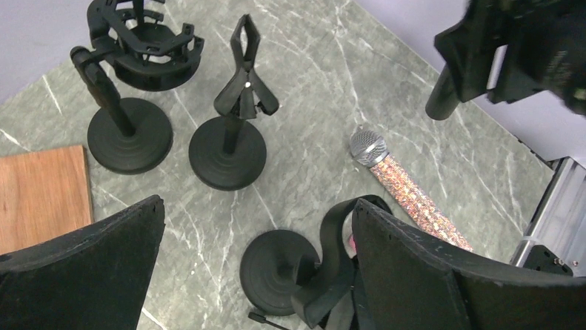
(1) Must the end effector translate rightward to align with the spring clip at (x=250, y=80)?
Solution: No.
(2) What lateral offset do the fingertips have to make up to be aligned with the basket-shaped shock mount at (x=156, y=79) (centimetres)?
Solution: Left: 10.0 centimetres.
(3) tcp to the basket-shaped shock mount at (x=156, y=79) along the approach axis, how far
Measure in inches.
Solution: 6.4 inches.
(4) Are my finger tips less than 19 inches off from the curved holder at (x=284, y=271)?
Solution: Yes.
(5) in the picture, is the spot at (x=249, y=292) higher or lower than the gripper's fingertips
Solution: Lower.
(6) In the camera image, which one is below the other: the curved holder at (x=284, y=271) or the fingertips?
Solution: The curved holder at (x=284, y=271).
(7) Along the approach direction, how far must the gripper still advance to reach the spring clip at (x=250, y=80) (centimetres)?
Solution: 12.8 centimetres.
